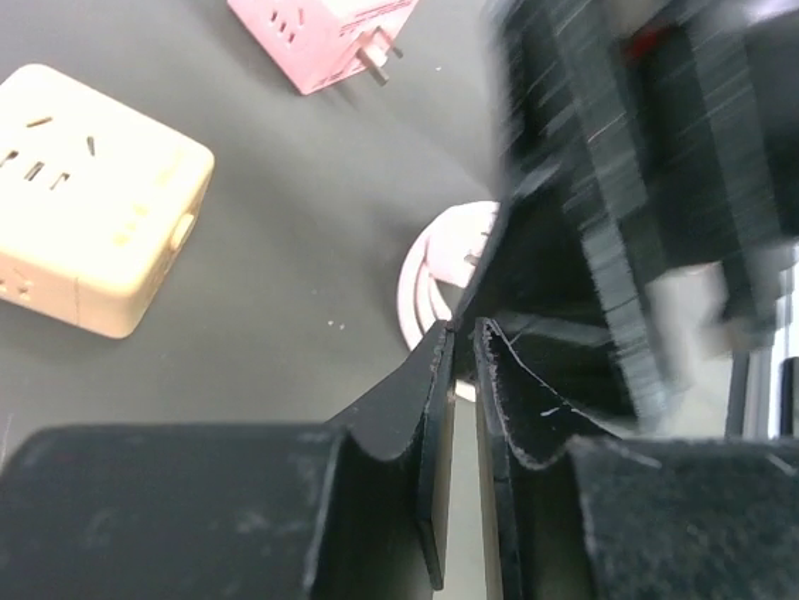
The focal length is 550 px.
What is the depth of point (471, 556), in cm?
22.8
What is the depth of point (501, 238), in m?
0.137
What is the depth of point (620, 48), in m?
0.104
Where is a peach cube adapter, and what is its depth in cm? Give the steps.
Pixel: (102, 186)
Opposite edges: (40, 311), (115, 102)
Size in pixels = √((115 − 40)² + (311 − 102)²) = 222 px
Real size ≈ 6.8 cm
Distance = focal length × real size ÷ size in pixels = 550 × 6.8 ÷ 222 = 16.8 cm
